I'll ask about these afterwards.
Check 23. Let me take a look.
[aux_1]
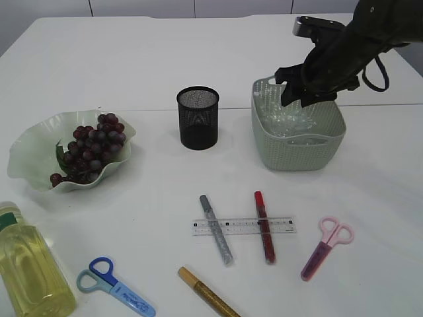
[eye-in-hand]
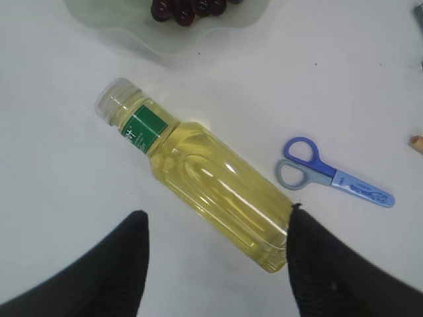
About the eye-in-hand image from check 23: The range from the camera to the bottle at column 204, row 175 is 0.260 m.
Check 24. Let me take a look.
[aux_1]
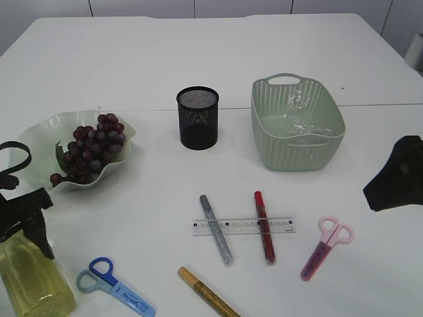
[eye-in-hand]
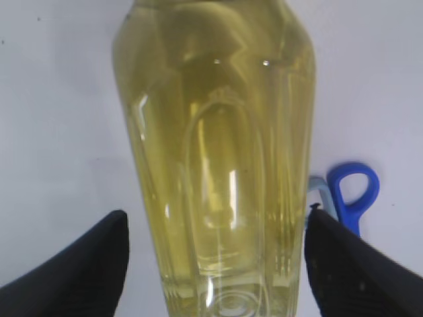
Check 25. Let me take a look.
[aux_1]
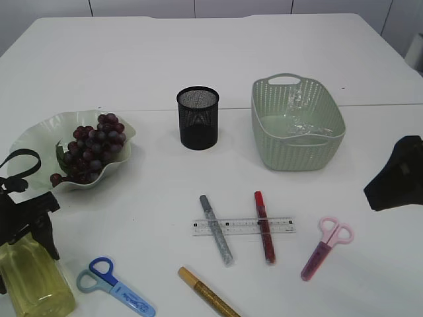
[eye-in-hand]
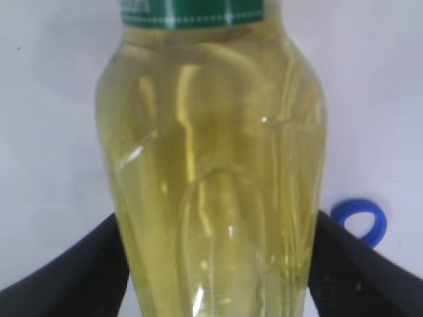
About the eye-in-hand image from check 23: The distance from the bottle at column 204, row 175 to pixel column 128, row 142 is 0.094 m.
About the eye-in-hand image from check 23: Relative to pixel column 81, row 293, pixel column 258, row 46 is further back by 0.250 m.
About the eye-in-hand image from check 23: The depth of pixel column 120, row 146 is 0.312 m.
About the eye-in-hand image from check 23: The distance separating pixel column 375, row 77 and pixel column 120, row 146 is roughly 0.261 m.
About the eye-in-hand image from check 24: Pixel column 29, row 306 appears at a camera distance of 0.064 m.
